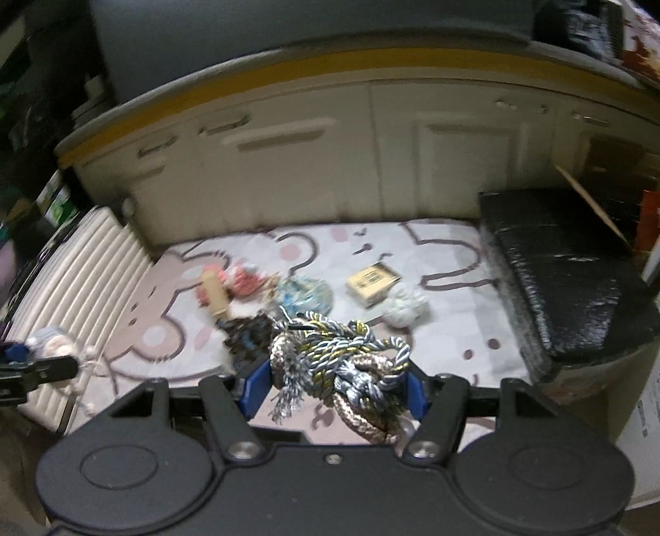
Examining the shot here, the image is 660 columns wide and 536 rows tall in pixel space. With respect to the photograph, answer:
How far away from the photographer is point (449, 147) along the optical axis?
48.6 cm

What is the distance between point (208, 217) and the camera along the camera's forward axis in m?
0.657

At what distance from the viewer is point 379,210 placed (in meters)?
0.609

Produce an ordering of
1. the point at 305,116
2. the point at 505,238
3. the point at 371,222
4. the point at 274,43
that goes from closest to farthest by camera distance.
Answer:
the point at 274,43, the point at 505,238, the point at 305,116, the point at 371,222

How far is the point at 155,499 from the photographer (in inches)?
1.46

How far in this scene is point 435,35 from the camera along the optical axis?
314 mm

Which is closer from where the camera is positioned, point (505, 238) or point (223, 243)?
point (505, 238)

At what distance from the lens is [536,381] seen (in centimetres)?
34.4

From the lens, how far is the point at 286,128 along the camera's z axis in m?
0.494

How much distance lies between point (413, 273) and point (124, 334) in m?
0.573

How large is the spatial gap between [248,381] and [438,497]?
7.6cm

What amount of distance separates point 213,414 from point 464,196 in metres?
0.602

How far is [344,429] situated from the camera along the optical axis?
0.340 metres

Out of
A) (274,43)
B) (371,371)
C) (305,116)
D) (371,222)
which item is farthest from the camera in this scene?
(371,222)

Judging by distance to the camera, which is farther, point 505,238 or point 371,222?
point 371,222

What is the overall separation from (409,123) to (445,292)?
11.45 inches

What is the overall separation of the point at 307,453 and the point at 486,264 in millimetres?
530

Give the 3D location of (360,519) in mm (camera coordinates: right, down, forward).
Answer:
(4, 37, 40)

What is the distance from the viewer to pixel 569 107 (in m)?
0.365

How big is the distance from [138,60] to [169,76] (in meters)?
0.081

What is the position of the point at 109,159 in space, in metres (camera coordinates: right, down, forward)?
(-0.530, -0.302, 0.537)

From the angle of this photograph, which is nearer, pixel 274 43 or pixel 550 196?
pixel 274 43

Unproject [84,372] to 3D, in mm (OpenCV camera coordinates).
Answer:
(-500, 168, 447)
